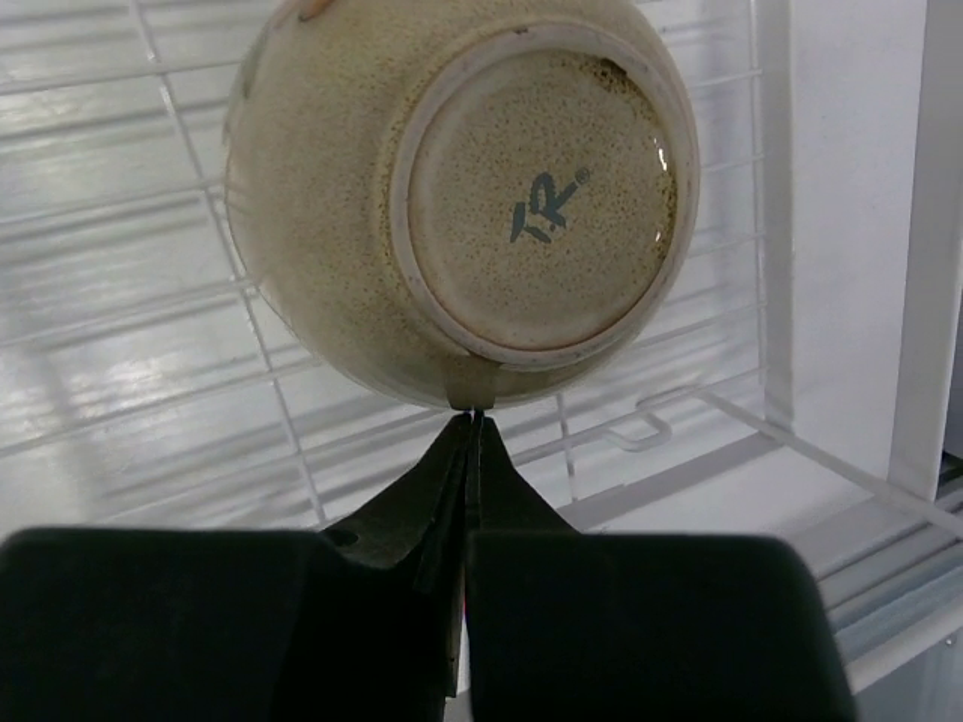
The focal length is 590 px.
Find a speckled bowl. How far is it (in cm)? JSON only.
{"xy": [462, 176], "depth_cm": 10.5}
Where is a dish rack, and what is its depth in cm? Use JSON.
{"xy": [161, 402], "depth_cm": 19.3}
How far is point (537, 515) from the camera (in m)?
0.086
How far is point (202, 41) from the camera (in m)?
0.170
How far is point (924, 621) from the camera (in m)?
0.140
